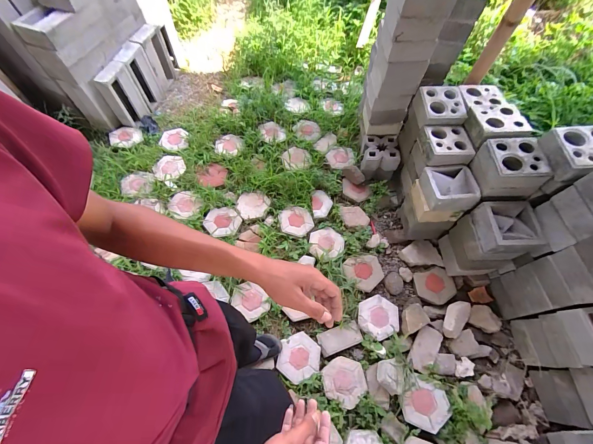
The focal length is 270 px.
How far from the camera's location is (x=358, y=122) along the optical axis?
1845 millimetres

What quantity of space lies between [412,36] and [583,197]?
93.7 cm

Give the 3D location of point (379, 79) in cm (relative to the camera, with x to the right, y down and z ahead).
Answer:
(43.7, -75.1, 143.0)

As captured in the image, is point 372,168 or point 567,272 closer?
point 567,272

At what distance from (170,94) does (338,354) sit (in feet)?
6.809

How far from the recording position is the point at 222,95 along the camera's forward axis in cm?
201.2

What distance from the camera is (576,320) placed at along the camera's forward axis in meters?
1.055

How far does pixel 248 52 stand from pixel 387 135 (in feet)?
3.971

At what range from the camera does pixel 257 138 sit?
5.938 ft

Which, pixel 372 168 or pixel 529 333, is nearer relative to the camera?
pixel 529 333

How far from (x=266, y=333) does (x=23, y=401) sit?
1.258 metres

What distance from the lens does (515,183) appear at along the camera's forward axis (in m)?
1.145

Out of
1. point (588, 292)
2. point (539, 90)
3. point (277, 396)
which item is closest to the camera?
point (277, 396)

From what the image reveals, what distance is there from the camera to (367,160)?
163.9 centimetres

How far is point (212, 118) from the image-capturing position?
6.031ft

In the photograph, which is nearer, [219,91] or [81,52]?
[81,52]

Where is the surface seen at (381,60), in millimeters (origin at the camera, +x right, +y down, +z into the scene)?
(430, -820, 1379)

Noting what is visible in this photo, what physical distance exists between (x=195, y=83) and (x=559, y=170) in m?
2.230

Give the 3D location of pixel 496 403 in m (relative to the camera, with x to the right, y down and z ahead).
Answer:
(0.895, 0.816, 1.224)

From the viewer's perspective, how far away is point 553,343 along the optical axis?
1.153 meters

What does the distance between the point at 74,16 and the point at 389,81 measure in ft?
5.041

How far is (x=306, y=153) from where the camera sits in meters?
1.819

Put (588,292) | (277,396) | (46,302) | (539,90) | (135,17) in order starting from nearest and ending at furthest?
(46,302) < (277,396) < (588,292) < (135,17) < (539,90)
